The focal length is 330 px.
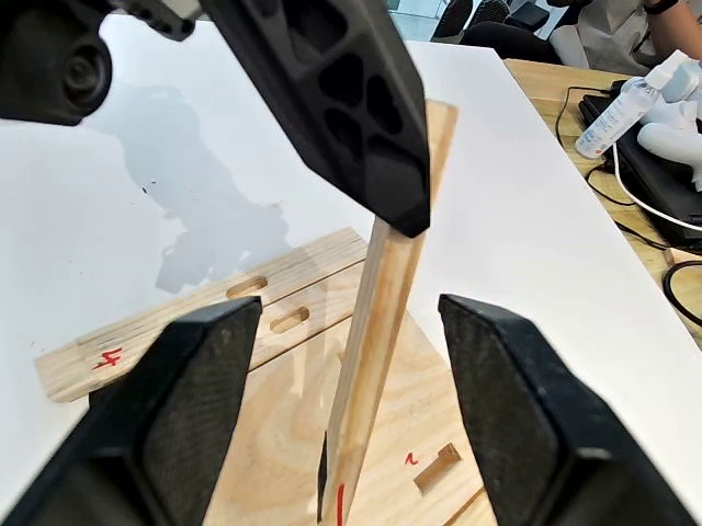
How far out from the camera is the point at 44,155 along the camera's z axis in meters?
0.288

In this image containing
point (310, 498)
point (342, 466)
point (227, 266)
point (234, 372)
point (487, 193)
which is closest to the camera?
point (234, 372)

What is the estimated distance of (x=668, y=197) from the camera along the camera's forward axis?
1.383ft

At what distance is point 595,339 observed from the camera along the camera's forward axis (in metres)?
0.316

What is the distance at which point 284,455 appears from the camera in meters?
0.199

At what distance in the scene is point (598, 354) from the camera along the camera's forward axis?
0.308 m

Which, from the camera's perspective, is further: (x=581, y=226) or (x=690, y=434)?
(x=581, y=226)

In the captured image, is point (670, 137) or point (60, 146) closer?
point (60, 146)

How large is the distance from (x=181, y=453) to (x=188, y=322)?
2.6 cm

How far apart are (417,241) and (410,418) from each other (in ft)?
0.564

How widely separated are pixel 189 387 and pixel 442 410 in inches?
7.99

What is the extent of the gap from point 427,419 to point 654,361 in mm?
257

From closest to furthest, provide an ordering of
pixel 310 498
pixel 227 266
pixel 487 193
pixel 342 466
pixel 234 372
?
pixel 234 372 < pixel 342 466 < pixel 310 498 < pixel 227 266 < pixel 487 193

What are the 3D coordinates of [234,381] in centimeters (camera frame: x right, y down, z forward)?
(-2.9, 2.5, 8.4)

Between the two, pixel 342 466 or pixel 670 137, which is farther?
pixel 670 137

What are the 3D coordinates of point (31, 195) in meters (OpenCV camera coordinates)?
(-0.259, -0.071, 0.268)

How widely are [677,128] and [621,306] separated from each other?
0.955 ft

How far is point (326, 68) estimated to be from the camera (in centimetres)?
5.9

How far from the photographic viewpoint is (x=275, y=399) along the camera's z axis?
213 mm

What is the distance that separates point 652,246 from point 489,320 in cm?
48.0

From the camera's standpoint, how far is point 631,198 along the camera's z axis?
0.442 m

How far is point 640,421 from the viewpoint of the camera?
0.931 ft

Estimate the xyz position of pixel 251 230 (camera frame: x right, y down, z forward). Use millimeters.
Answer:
(-87, -47, 296)
